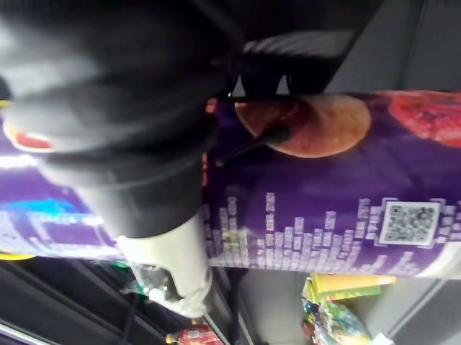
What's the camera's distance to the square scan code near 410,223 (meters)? 0.073 meters
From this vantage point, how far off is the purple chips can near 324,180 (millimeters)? 74 millimeters
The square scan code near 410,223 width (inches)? 0.7 inches
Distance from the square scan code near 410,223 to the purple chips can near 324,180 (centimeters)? 3.2 centimeters
